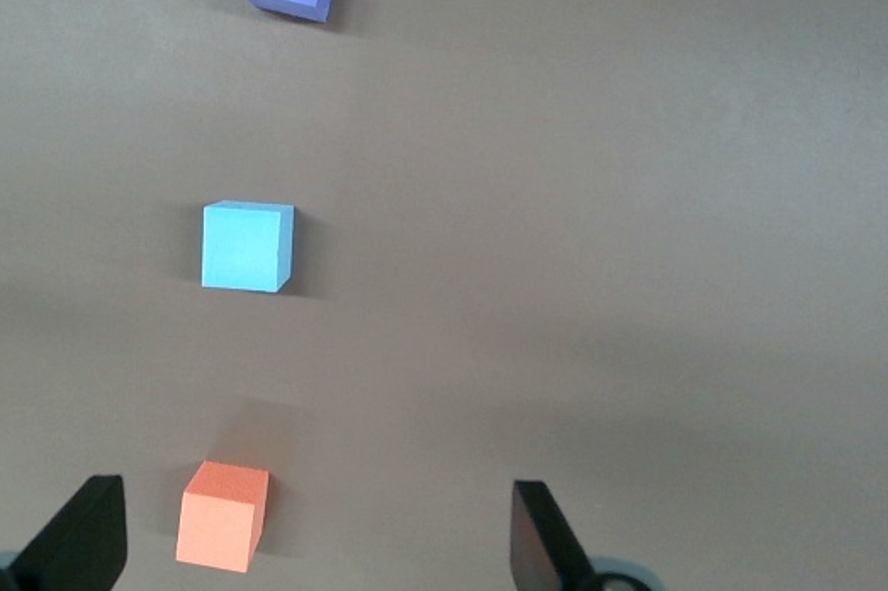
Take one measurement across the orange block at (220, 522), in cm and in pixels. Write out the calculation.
Actual span ≈ 8.1 cm
Edges: (213, 565), (230, 465)
Span in the image = √((230 - 213)² + (565 - 465)²) = 101 px
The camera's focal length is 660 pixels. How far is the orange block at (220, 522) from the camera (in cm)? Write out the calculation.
Distance = focal length · actual span / span in the image = 660 · 8.1 / 101 = 52.9 cm
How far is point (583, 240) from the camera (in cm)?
53.7
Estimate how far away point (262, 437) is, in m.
0.58
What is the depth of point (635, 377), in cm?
55.4
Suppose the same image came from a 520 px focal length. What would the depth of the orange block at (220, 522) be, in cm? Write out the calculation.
Distance = focal length · actual span / span in the image = 520 · 8.1 / 101 = 41.7 cm
